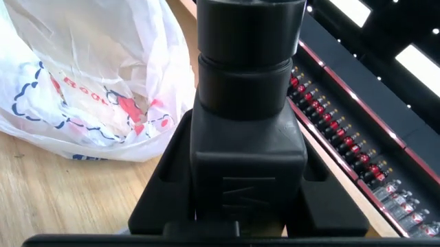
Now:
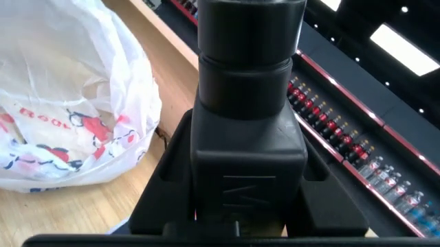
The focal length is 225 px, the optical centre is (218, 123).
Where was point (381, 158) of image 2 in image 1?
[399, 181]
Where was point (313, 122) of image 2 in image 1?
[330, 136]
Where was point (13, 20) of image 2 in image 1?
out of view
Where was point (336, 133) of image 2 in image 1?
[353, 150]
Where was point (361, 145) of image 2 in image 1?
[378, 165]
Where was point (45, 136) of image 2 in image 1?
[85, 107]
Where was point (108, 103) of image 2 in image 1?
[142, 86]
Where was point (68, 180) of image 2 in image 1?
[111, 151]
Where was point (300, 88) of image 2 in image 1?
[319, 100]
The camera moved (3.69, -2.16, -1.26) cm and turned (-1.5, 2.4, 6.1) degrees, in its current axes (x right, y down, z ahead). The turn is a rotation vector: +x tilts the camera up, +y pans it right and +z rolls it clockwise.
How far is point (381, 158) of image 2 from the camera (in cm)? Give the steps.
In image 1: (399, 181)
Lens distortion: small
Corrected for the turn = (399, 181) rotated by (1.5, -2.4, -6.1) degrees = (388, 155)
Disparity in x = 388 - 381 = 7 px, too small to triangulate
Estimated depth ≈ 168.4 cm
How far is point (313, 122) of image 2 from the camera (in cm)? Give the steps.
In image 1: (330, 136)
Lens distortion: small
Corrected for the turn = (330, 136) rotated by (1.5, -2.4, -6.1) degrees = (319, 119)
Disparity in x = 319 - 313 = 6 px, too small to triangulate
Estimated depth ≈ 176.1 cm
